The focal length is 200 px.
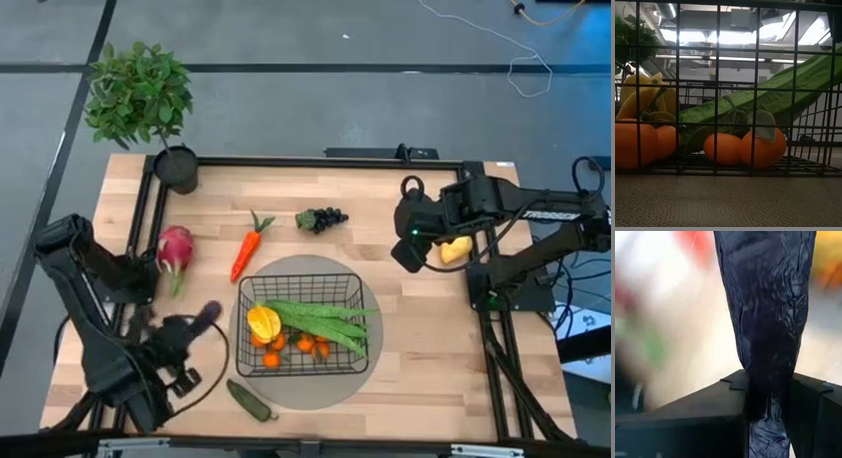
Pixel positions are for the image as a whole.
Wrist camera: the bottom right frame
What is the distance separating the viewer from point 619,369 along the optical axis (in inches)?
11.96

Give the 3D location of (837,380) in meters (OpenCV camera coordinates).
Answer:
(0.140, 0.046, 0.250)

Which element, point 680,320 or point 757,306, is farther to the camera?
point 680,320

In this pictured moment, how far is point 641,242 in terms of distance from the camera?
1.115 feet

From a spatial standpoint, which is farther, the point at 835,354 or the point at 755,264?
the point at 835,354

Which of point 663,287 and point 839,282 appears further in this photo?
point 663,287

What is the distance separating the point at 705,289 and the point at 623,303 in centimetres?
12.6

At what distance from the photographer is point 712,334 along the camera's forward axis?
29.5 cm

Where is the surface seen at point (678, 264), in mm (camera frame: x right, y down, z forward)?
(-76, -123, 321)

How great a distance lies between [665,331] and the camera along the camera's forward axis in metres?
0.313

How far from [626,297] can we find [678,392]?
171 millimetres

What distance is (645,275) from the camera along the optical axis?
331 mm

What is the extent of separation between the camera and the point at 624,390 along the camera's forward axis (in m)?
0.300

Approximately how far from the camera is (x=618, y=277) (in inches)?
13.44

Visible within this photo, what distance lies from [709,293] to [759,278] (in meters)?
0.244

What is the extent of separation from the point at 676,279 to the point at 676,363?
0.126 meters

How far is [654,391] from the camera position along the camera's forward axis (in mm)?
306
